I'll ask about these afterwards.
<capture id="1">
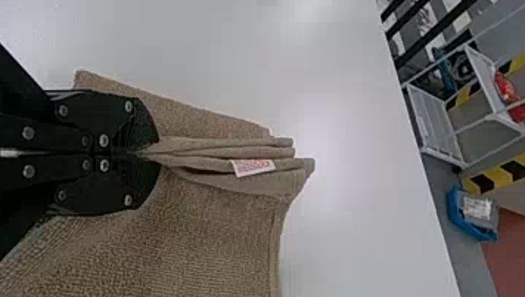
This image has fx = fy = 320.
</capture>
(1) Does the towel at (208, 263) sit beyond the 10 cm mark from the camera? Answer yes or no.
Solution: Yes
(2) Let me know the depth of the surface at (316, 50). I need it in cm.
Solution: 47.0
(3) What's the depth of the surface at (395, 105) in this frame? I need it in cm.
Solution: 50.1
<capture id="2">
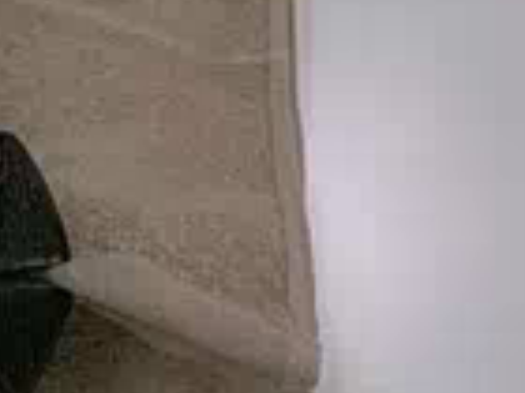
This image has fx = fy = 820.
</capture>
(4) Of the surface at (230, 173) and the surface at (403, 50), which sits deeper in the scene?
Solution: surface at (403, 50)
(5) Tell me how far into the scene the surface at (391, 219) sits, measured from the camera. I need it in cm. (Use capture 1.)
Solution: 37.1
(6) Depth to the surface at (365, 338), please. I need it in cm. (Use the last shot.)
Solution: 34.3
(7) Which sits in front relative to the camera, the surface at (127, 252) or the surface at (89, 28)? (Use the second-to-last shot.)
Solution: surface at (127, 252)
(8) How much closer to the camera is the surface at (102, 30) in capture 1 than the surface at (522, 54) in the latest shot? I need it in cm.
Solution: 26.8
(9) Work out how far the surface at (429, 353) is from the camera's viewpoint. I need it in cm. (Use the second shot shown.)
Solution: 35.2
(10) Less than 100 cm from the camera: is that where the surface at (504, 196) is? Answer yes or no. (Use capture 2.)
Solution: Yes
